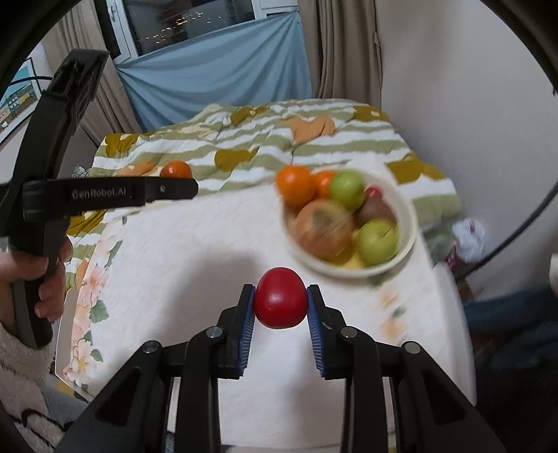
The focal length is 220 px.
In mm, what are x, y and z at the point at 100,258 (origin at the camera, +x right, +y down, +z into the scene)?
(-398, 46, 350)

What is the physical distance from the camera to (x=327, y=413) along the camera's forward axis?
17.0 centimetres

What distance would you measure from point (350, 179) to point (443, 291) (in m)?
0.188

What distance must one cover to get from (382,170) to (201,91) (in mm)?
1435

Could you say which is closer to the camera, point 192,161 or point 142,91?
point 192,161

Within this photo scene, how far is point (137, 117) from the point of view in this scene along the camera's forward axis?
3.935 ft

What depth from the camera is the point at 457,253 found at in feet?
1.855

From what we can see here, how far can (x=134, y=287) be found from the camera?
29.8 centimetres

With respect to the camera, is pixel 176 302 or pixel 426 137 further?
pixel 426 137

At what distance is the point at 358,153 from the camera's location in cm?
70.7

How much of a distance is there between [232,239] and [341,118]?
2.738ft

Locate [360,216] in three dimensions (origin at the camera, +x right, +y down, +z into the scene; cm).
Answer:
(10.8, -2.9, 27.1)

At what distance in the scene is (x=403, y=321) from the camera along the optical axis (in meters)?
0.216

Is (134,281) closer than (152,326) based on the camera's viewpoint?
No

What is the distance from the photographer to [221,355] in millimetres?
68

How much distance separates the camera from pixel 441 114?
571mm

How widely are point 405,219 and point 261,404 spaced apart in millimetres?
309

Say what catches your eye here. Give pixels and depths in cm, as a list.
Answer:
- cream patterned cloth (195, 251): 32.3 cm
- blue curtain (216, 80): 113.1 cm
- red tomato (280, 302): 10.4 cm
- bowl (408, 216): 27.0 cm
